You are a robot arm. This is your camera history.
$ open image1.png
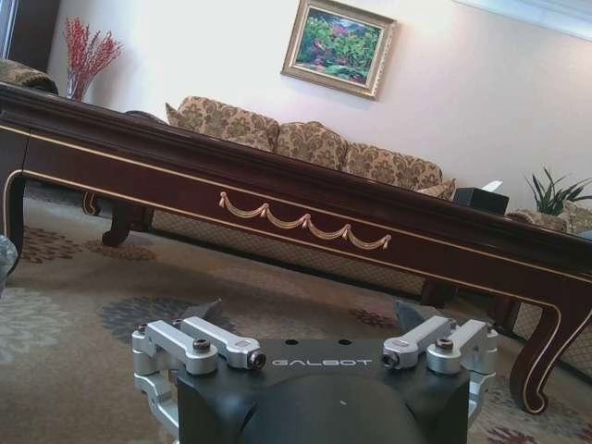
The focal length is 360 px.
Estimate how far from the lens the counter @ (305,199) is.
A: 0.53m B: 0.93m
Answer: B: 0.93m
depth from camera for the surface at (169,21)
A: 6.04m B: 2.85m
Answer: B: 2.85m
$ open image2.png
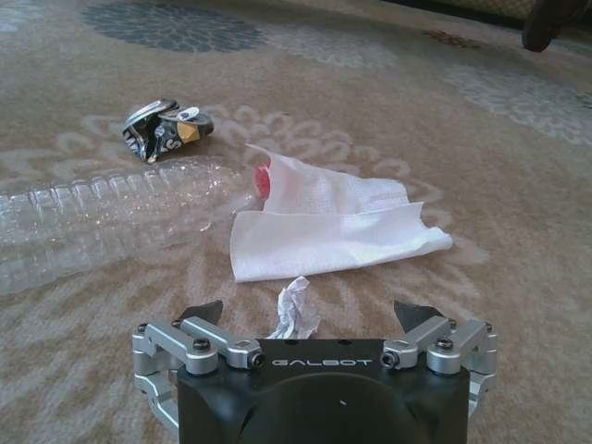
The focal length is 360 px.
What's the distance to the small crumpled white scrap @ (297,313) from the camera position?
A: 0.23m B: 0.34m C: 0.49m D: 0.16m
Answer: A: 0.23m
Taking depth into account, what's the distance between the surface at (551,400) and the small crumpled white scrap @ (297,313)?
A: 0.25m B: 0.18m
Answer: B: 0.18m
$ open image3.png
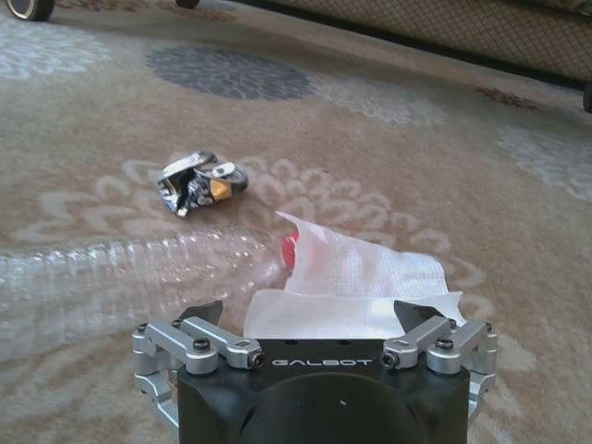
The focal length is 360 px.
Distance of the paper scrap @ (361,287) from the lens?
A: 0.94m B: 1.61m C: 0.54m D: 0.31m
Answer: D: 0.31m
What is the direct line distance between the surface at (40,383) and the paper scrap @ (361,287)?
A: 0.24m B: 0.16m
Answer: A: 0.24m
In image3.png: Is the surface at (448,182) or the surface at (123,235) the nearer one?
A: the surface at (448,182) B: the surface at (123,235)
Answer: B: the surface at (123,235)
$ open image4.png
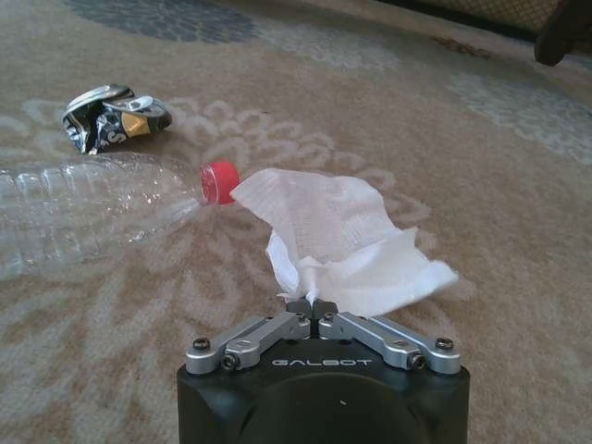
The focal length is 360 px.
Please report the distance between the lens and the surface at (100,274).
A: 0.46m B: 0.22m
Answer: B: 0.22m
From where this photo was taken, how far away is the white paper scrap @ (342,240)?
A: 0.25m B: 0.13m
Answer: A: 0.25m
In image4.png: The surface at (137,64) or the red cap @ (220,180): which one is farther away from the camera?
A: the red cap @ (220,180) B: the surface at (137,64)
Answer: B: the surface at (137,64)
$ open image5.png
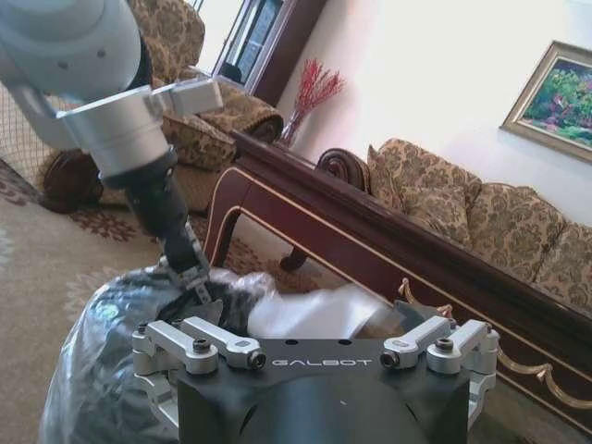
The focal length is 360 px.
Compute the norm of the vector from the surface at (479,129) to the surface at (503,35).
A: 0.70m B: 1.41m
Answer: A: 0.70m
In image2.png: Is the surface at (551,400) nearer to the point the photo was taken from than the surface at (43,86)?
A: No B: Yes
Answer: B: Yes
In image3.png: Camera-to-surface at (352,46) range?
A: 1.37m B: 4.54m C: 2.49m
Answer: A: 1.37m
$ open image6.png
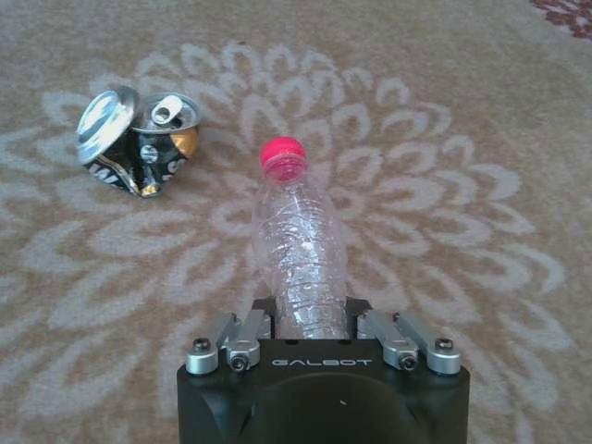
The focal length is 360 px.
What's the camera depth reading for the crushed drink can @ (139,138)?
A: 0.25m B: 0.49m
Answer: A: 0.25m
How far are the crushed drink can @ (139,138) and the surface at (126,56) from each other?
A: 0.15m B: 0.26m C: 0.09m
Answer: A: 0.15m
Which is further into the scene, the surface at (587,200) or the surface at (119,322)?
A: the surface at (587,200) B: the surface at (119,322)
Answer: A: the surface at (587,200)
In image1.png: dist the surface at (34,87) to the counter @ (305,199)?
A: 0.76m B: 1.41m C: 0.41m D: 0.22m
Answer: B: 1.41m
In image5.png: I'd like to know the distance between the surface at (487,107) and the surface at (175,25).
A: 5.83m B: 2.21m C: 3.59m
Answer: B: 2.21m
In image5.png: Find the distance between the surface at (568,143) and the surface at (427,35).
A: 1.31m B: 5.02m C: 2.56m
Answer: A: 1.31m
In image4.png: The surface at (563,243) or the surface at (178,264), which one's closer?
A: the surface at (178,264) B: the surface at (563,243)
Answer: A: the surface at (178,264)
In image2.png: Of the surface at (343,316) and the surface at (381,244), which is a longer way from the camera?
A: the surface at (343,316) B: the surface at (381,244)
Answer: B: the surface at (381,244)
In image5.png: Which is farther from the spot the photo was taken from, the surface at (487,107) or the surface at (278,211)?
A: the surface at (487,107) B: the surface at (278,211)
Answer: A: the surface at (487,107)
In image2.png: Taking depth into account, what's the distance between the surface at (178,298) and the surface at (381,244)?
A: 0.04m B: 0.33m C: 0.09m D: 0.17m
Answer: D: 0.17m
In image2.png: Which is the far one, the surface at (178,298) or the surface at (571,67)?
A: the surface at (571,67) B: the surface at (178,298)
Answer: A: the surface at (571,67)
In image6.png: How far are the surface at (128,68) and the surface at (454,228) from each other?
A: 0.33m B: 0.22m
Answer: A: 0.33m
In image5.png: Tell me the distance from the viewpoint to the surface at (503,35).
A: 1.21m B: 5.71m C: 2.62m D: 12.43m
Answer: C: 2.62m
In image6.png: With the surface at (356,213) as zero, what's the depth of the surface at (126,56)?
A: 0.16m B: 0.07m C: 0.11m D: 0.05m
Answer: D: 0.05m
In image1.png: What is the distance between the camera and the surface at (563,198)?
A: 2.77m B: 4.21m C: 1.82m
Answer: A: 2.77m
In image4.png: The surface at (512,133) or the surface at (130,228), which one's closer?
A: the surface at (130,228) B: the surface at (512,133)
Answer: A: the surface at (130,228)
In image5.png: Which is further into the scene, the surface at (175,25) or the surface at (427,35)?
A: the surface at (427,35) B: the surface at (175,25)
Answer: A: the surface at (427,35)
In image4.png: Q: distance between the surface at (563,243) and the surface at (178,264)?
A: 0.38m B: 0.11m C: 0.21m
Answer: A: 0.38m
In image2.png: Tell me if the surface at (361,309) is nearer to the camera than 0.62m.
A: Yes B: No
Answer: A: Yes
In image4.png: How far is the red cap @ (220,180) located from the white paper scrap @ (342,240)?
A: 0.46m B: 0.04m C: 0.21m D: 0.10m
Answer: D: 0.10m
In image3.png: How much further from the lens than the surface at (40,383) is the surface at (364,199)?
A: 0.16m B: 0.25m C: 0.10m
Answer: B: 0.25m
